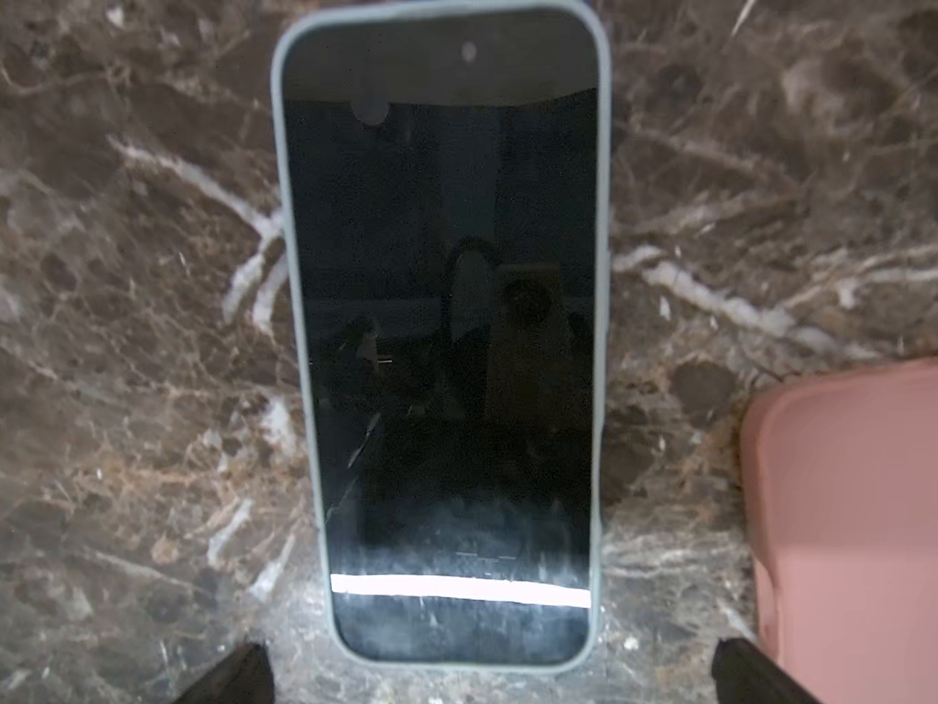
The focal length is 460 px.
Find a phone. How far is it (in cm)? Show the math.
Location: (442, 106)
Opposite edges: (297, 334), (605, 334)
Size in pixels = 605 - 297 = 308 px
Actual size: about 7.5 cm
Distance = focal length * actual size / size in pixels = 460 * 7.5 / 308 = 11.2 cm
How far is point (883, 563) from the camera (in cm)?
11.9
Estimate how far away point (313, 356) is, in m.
0.11
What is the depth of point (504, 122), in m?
0.10
